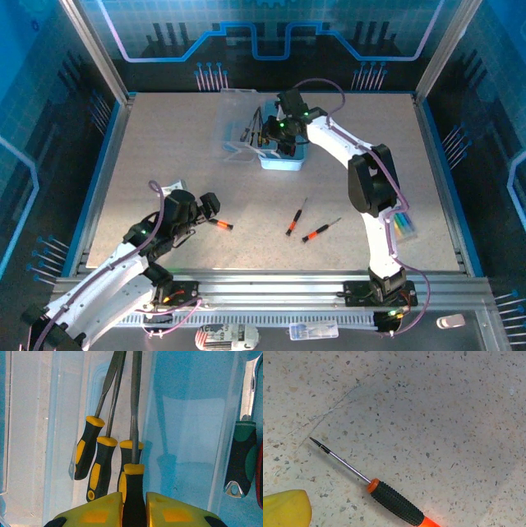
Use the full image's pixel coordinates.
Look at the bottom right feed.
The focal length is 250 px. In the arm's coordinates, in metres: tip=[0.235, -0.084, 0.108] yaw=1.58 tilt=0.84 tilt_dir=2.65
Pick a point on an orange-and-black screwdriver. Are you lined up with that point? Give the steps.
Orange-and-black screwdriver: pixel (411, 510)
Spot straight below the gripper: (373, 492)
Error right in the picture ≈ 0.028 m
Error up in the picture ≈ -0.013 m
Picture right, in the arm's axes = (cos(yaw), sin(yaw)) = (cos(1.58), sin(1.58)) = (-0.009, 1.000)
Picture up, in the arm's axes = (-sin(yaw), cos(yaw)) = (-1.000, -0.009)
Move = error right · picture right + error up · picture up = 0.028 · (-0.009, 1.000) + (-0.013) · (-1.000, -0.009) = (0.013, 0.028) m
Goal = tip + move = (0.235, -0.084) + (0.013, 0.028) = (0.248, -0.056) m
Distance to move = √(0.013² + 0.028²) = 0.031 m
Lined up (within 0.02 m)? 0.031 ≥ 0.02, so no
